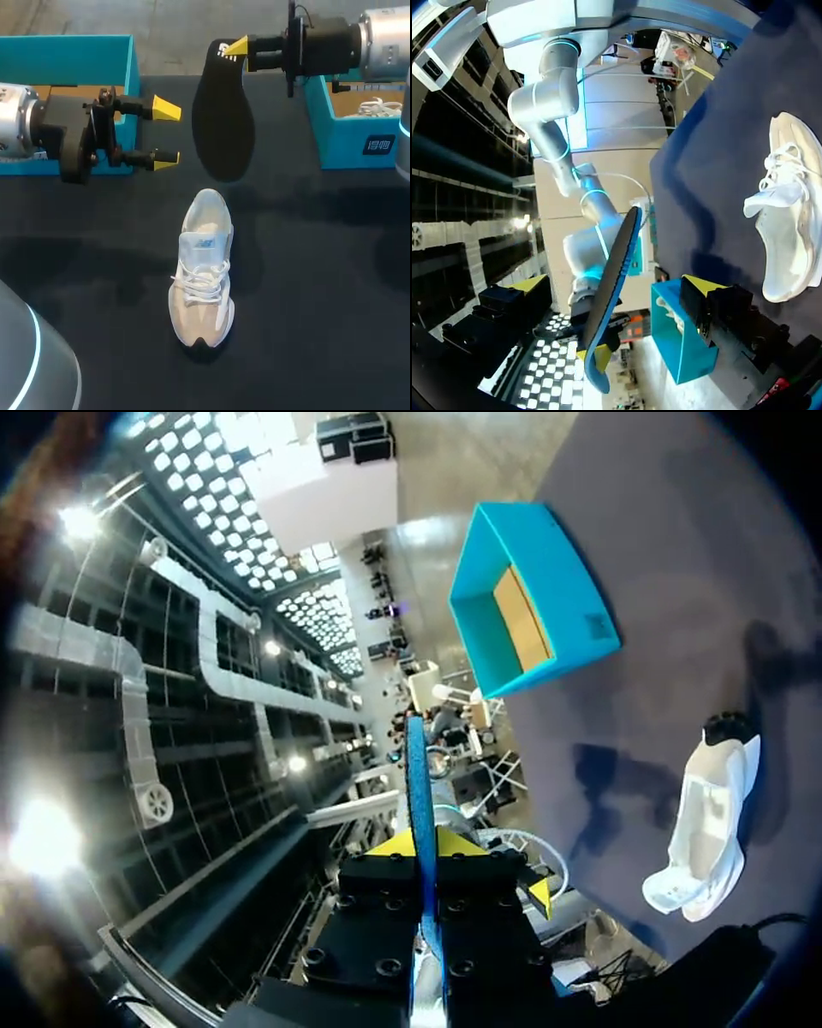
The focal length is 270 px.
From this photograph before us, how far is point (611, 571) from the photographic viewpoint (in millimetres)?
286

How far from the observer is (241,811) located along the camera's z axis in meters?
4.379

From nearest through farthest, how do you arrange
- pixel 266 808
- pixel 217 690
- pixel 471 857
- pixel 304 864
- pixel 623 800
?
pixel 471 857
pixel 623 800
pixel 217 690
pixel 266 808
pixel 304 864

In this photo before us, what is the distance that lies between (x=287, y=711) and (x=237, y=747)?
85.83 inches

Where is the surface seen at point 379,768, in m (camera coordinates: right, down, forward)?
(-1.407, 1.188, 7.541)

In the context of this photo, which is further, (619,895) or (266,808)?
(266,808)

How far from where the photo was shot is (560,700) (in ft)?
1.869

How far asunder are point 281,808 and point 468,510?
6845 millimetres

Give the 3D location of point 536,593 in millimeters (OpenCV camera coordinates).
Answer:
(149, -184, 318)

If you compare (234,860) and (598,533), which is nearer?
(598,533)

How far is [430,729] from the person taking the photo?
3.688 m

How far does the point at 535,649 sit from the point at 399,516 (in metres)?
5.666

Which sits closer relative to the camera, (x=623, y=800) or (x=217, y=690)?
(x=623, y=800)

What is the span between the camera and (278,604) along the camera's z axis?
637.3cm

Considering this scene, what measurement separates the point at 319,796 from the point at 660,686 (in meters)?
8.020

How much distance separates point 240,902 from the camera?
9.706ft

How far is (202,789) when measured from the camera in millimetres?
3437

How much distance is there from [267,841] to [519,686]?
635.7 cm

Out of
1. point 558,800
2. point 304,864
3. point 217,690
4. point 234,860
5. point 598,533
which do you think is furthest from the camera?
point 304,864

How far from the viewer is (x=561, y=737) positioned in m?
0.604

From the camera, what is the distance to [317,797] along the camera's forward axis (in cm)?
713.2

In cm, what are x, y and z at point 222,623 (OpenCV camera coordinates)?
(-475.8, -241.3, 455.3)

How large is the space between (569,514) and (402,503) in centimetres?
512.5
